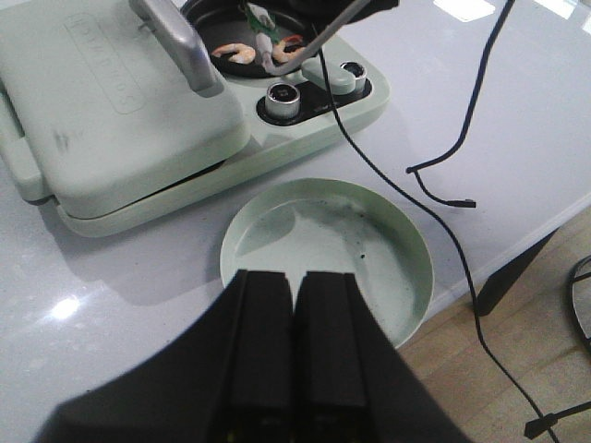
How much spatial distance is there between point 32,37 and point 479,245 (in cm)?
46.0

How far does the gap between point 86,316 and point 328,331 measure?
13.23 inches

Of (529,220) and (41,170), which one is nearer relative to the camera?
(41,170)

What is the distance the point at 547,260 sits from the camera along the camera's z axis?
4.669 feet

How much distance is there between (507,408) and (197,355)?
4.217 ft

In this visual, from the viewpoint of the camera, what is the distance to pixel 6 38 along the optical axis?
0.413 metres

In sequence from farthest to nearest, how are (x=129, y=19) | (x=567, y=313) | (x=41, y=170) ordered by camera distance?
(x=567, y=313) > (x=129, y=19) > (x=41, y=170)

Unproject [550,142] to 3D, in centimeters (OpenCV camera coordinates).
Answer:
(30.3, -7.0, 54.4)

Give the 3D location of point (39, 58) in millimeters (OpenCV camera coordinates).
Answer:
(-224, -124, 398)

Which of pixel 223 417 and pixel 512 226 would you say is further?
pixel 512 226

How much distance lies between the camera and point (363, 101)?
0.471 m

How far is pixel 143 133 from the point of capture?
14.06 inches

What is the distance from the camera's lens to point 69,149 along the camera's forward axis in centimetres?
34.6

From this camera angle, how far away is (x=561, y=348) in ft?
4.095

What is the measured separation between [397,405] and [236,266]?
0.337m

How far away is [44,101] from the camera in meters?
0.371

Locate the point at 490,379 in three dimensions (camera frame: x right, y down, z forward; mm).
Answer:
(501, 461, 1176)

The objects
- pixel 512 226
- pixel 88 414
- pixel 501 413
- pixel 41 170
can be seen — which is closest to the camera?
pixel 88 414

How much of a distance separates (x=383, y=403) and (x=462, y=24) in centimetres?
73.4

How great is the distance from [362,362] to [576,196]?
0.507 metres

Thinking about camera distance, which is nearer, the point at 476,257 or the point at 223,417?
the point at 223,417

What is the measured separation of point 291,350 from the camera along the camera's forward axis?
8.4 cm

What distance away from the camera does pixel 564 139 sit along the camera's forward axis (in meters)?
0.548
